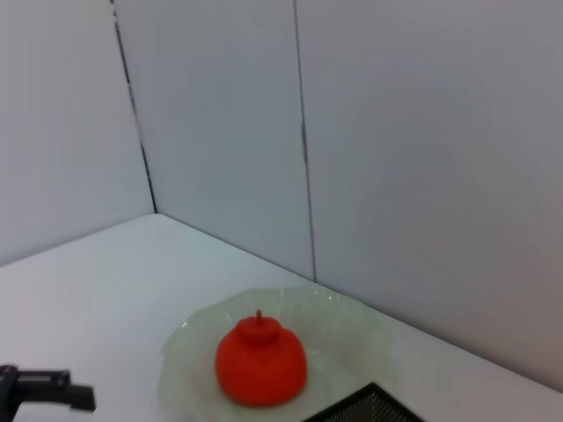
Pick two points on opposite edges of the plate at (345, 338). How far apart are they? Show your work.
Actual size ≈ 21.1 cm
Opposite edges: (163, 362), (391, 348)
Size in pixels = √((391 − 163)² + (362 − 348)²) = 228 px
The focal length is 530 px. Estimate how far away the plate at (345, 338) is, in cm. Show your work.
Distance from the camera = focal length × actual size / size in pixels = 530 × 21.1 / 228 = 49.0 cm
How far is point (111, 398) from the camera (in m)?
0.52
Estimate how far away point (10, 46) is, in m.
0.75
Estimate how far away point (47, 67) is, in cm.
78.9
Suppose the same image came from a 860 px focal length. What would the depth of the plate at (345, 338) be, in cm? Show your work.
Distance from the camera = focal length × actual size / size in pixels = 860 × 21.1 / 228 = 79.6 cm
